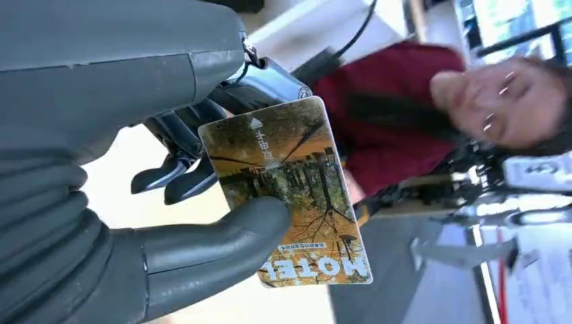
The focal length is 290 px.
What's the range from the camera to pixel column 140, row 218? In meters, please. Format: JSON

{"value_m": 0.333}

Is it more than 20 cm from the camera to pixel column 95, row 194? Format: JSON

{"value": true}

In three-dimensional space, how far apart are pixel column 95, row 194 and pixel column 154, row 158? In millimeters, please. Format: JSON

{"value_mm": 83}

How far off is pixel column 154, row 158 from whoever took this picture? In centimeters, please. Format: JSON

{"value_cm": 36.6}

